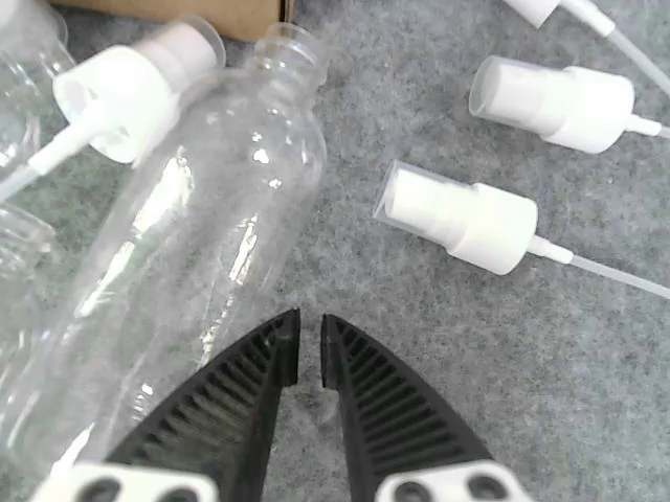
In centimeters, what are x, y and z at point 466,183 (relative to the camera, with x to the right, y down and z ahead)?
(3.9, -2.2, 15.0)

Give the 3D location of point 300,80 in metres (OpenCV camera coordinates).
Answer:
(-0.013, -0.053, 0.146)

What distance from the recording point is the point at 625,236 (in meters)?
0.156

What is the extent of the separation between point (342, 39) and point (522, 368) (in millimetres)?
118

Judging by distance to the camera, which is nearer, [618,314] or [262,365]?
[262,365]

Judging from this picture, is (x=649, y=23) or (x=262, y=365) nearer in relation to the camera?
(x=262, y=365)

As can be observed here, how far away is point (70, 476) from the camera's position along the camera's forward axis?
71 millimetres

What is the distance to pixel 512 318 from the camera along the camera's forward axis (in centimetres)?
14.8

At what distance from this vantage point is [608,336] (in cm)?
15.2

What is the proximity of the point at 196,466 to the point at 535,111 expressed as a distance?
0.413 feet

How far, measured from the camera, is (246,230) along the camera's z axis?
0.140 metres

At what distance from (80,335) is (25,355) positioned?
1.6 centimetres

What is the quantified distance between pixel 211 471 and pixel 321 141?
98 millimetres

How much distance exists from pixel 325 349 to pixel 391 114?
0.076 m

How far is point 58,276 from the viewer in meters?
0.133

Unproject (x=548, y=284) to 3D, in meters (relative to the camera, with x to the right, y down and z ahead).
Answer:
(0.065, 0.010, 0.151)

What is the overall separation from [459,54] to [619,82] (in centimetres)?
4.8

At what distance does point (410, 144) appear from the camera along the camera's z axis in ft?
0.488

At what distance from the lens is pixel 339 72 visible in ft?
0.485

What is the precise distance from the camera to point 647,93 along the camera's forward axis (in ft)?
0.530
